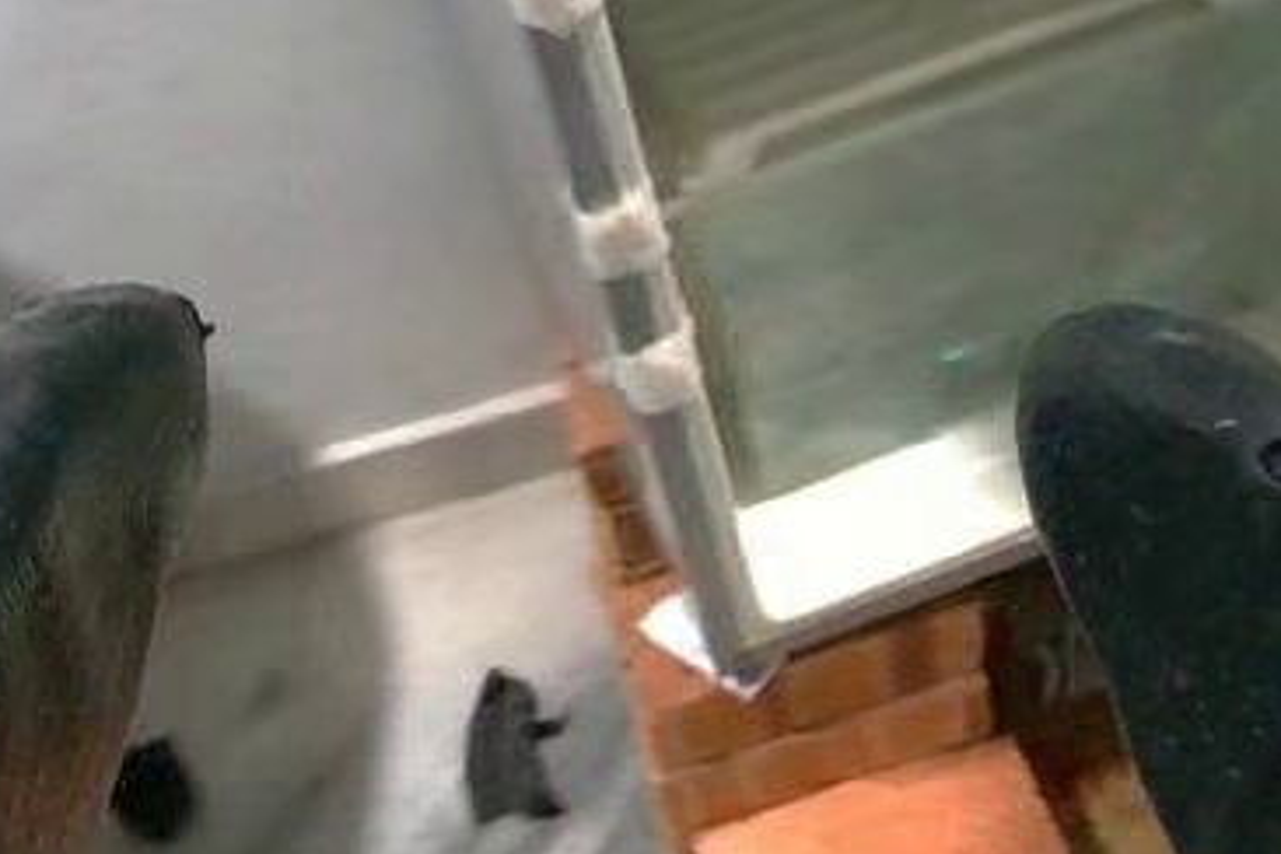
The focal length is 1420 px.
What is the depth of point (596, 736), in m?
1.023
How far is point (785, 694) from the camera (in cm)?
82.3
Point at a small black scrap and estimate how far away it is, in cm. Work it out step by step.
Location: (509, 740)
Opposite edges: (513, 818), (518, 678)
Size in the image = √((518 − 513)² + (818 − 678)²) = 140 px
Actual size ≈ 10.6 cm
Depth = focal length × actual size ÷ size in the image = 1420 × 10.6 ÷ 140 = 107.5 cm
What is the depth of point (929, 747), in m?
0.863
